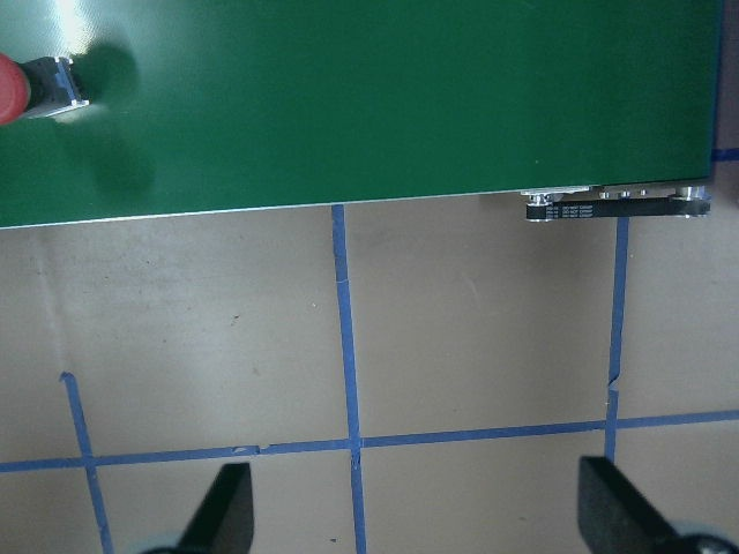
> how much do i slide the jaws over and up or down so they're lined up on the red button
(1) right 8.1 inches, down 5.8 inches (2) left 8.1 inches, up 5.8 inches (3) left 8.1 inches, down 5.8 inches (4) right 8.1 inches, up 5.8 inches
2
> Let me know the depth of the red button.
(1) 35.3 inches (2) 11.3 inches (3) 20.0 inches (4) 6.4 inches
2
